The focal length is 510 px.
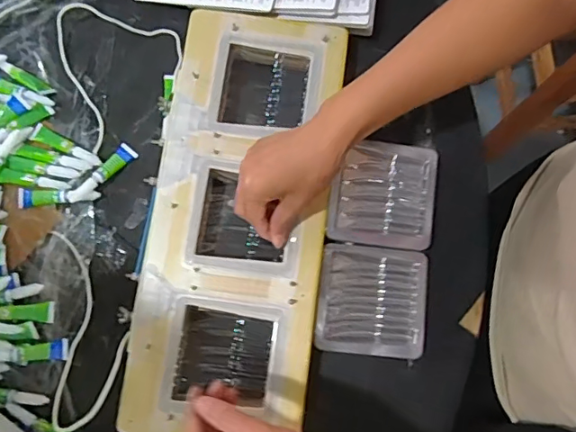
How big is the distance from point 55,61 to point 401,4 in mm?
394

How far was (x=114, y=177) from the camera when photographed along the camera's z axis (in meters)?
0.539

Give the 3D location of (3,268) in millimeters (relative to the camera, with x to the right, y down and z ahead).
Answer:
(-287, 53, 514)

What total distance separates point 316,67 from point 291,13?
6.2 cm

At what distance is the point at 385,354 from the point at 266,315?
0.121 metres

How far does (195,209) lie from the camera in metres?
0.507

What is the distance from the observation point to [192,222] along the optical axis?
0.504 m

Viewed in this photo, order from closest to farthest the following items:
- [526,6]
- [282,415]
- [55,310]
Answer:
[526,6], [282,415], [55,310]

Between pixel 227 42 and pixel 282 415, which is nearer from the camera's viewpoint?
pixel 282 415

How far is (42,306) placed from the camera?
0.514 metres

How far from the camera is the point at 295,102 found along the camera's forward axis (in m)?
0.530

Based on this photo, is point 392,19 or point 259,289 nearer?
point 259,289

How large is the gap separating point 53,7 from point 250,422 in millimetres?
495

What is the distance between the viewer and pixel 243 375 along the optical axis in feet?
1.586

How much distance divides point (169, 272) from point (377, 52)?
32.6 cm

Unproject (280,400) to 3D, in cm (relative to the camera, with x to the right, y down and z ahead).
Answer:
(-0.7, 17.0, 47.2)

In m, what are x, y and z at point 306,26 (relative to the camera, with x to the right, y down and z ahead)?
(0.019, -0.198, 0.530)

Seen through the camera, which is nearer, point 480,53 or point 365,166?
point 480,53

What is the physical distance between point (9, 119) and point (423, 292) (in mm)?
463

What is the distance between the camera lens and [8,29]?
0.567 m

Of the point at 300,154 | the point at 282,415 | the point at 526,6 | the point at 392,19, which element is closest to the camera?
the point at 526,6

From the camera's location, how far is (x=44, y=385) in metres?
0.513

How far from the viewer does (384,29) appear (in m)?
0.567
